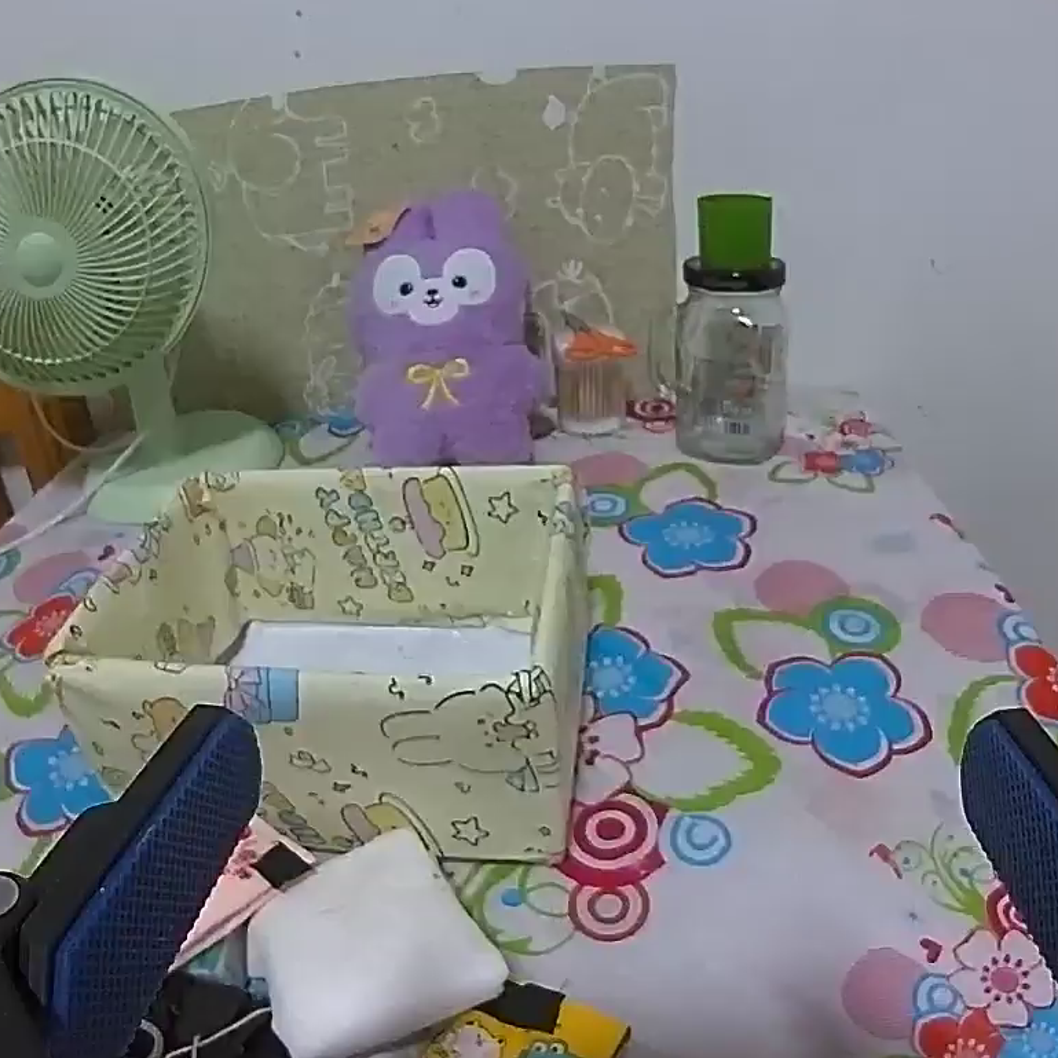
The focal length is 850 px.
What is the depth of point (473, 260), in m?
0.603
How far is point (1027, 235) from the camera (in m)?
0.677
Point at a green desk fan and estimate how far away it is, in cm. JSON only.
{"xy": [61, 216], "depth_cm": 42.0}
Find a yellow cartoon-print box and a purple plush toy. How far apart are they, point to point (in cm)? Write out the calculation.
Yellow cartoon-print box: pixel (297, 559), depth ≈ 40.3 cm
Purple plush toy: pixel (450, 384), depth ≈ 57.9 cm
Offset in the image plane ≈ 11.4 cm
Depth offset = 57.9 - 40.3 = 17.6 cm
Distance = sqrt(offset in the image plane^2 + depth offset^2) = sqrt(11.4^2 + 17.6^2) = 21.0 cm
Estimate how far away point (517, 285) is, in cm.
61.4
